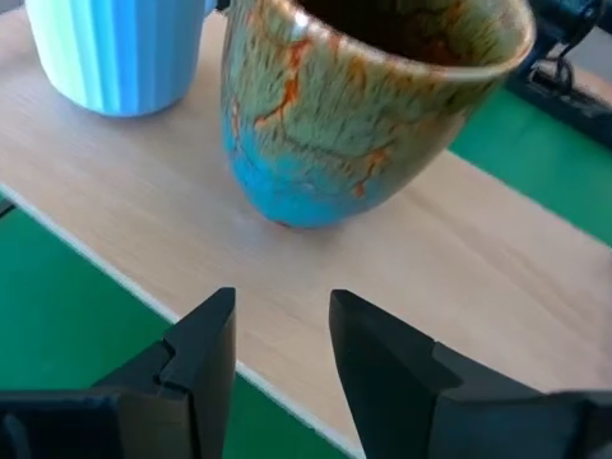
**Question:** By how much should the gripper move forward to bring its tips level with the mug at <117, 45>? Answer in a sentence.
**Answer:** The forward offset of the mug at <117, 45> from the gripper's fingertips along the gripper's axis is 10.2 cm.

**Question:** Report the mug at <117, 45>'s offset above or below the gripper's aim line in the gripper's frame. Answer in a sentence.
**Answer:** The gripper's vertical error to the mug at <117, 45>, expressed in its own frame, is 7.2 cm up.

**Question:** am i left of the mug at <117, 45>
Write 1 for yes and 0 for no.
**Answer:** 0

